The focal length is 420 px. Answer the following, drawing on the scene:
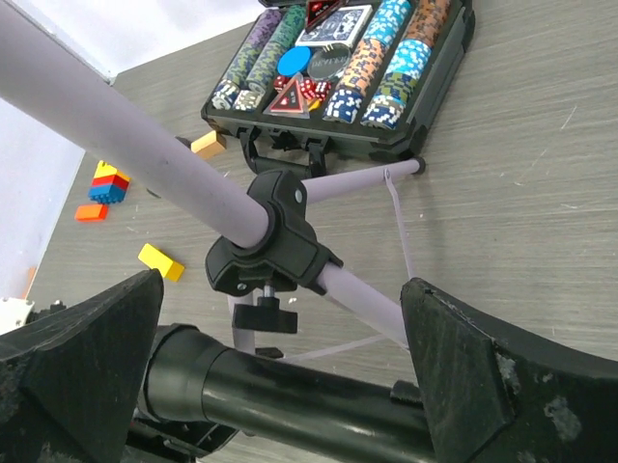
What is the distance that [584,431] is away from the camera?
61 millimetres

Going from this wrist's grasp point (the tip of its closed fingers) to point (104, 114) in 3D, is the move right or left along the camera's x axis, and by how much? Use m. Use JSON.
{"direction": "left", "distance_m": 0.052}

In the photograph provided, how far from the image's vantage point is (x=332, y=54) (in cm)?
52.0

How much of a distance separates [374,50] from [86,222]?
1.962 feet

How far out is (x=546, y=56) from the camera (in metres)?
0.45

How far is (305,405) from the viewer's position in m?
0.17

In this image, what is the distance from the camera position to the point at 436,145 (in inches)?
18.60

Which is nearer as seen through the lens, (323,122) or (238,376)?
(238,376)

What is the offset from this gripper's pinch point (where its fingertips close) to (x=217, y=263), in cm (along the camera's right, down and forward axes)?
(-3.1, -0.3, 4.0)

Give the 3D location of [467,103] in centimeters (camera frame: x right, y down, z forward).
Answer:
(17.7, -14.3, 47.5)

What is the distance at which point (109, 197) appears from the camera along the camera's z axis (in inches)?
28.35

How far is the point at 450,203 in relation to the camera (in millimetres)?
438

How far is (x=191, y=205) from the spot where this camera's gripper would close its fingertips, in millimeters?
43

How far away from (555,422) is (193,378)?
16.2 centimetres

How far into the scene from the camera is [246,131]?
1.854 ft

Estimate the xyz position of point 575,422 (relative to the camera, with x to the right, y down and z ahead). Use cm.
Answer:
(3.9, 2.8, 6.3)

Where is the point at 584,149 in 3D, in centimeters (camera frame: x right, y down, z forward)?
(25.5, -7.5, 39.7)

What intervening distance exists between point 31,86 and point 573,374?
14.0 centimetres

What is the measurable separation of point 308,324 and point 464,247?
18.1 centimetres

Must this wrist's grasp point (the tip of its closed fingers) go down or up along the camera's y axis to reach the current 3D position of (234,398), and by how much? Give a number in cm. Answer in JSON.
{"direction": "down", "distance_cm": 5.7}

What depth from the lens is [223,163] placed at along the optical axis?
2.079 ft

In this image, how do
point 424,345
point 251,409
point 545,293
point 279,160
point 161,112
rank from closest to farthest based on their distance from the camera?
point 424,345 < point 251,409 < point 545,293 < point 279,160 < point 161,112

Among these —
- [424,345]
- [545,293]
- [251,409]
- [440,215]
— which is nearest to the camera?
[424,345]

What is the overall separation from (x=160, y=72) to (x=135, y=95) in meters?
0.07

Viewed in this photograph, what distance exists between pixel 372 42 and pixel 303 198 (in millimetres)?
351

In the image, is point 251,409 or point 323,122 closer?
point 251,409

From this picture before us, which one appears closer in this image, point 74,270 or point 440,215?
point 440,215
